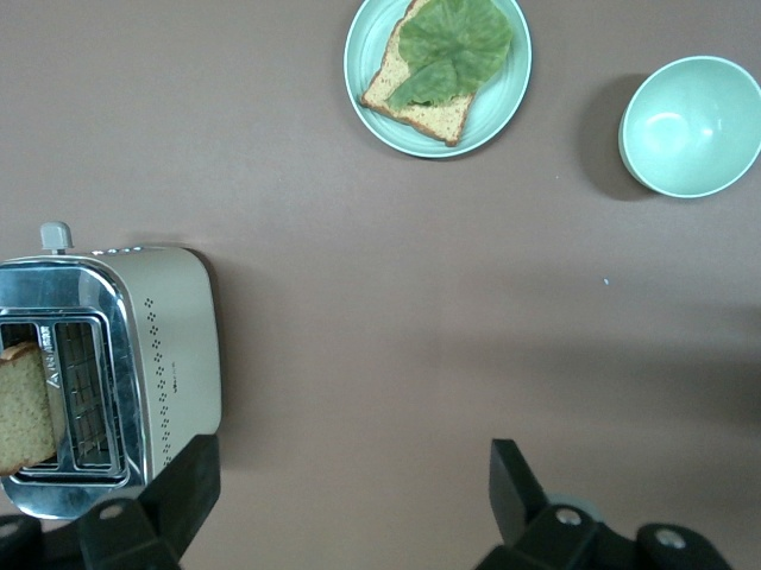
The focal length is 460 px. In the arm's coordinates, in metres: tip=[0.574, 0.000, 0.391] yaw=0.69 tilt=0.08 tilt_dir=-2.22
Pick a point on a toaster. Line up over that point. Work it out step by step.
Toaster: at (120, 320)
Where the gripper would land: (402, 306)
Gap right in the picture ~ -0.236 m
Gap up in the picture ~ 0.016 m (as if seen from straight overhead; perspective puts the point's pixel below the landing spot)
Picture right, in the arm's axes = (cos(yaw), sin(yaw)) = (cos(0.69), sin(0.69)) = (0.771, 0.637)
Picture up, in the arm's axes = (-sin(yaw), cos(yaw)) = (-0.637, 0.771)
Move = gap right * picture right + gap up * picture up = -0.236 * (0.771, 0.637) + 0.016 * (-0.637, 0.771) = (-0.192, -0.138) m
Target = tip + move = (0.574, 0.000) + (-0.192, -0.138) = (0.382, -0.138) m
Length of the move = sqrt((-0.192)**2 + (-0.138)**2) = 0.236 m
Lined up already (within 0.02 m)? 0.236 >= 0.02, so no
